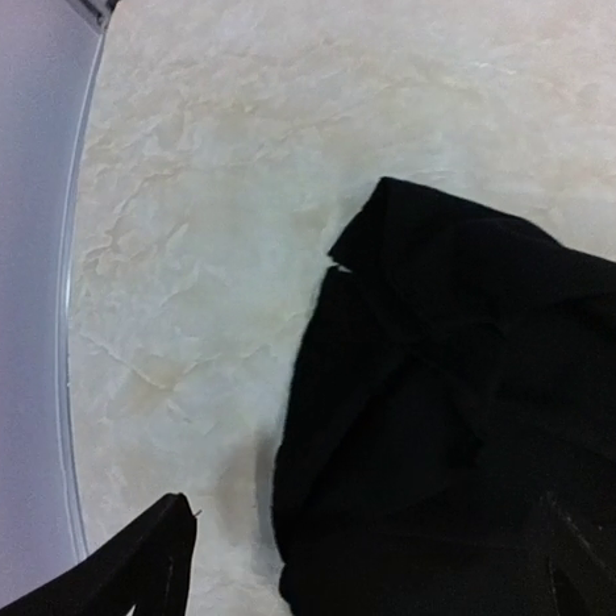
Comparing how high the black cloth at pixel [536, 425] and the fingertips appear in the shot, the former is higher.
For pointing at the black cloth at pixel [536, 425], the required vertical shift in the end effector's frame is down.
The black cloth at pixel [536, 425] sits 14 centimetres from the gripper's fingertips.
